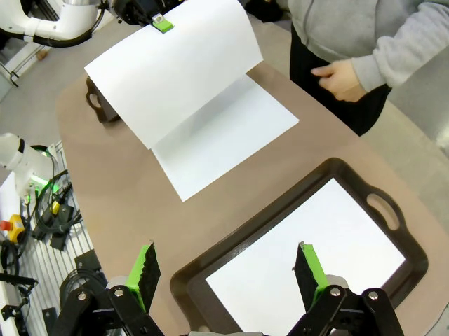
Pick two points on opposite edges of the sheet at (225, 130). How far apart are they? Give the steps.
Real size ≈ 29.4 cm
Opposite edges: (166, 173), (272, 97)
Size in pixels = √((272 − 166)² + (173 − 97)²) = 130 px
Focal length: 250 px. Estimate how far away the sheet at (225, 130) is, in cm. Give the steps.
Depth = focal length × real size / size in pixels = 250 × 29.4 / 130 = 56.5 cm
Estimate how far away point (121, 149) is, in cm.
58.7
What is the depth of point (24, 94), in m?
2.579
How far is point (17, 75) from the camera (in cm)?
286.5
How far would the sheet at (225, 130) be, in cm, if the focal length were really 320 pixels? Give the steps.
Depth = focal length × real size / size in pixels = 320 × 29.4 / 130 = 72.4 cm
